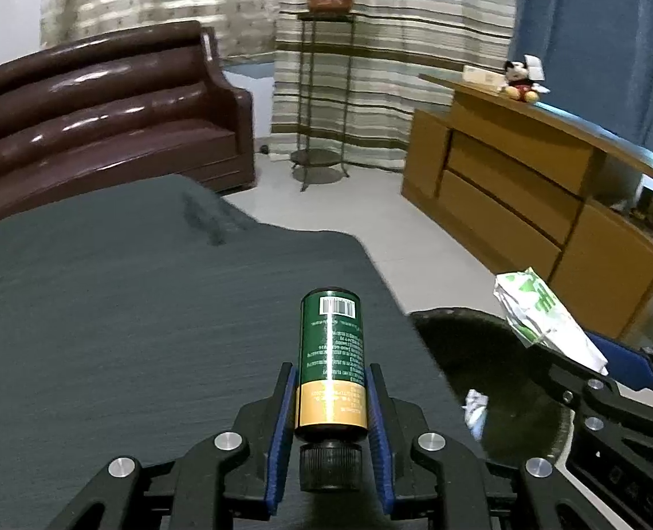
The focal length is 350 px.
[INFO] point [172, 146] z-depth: 145.3 cm
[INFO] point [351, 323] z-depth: 11.9 cm
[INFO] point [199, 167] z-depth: 157.0 cm
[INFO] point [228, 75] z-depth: 193.9 cm
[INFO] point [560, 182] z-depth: 87.9 cm
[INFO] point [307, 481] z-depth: 9.1 cm
